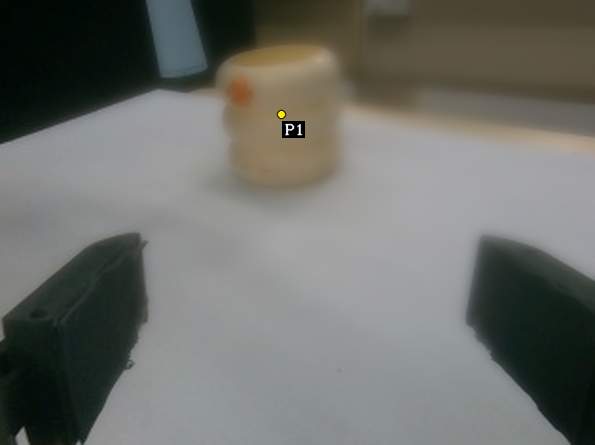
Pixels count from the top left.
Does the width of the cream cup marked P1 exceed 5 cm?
Yes.
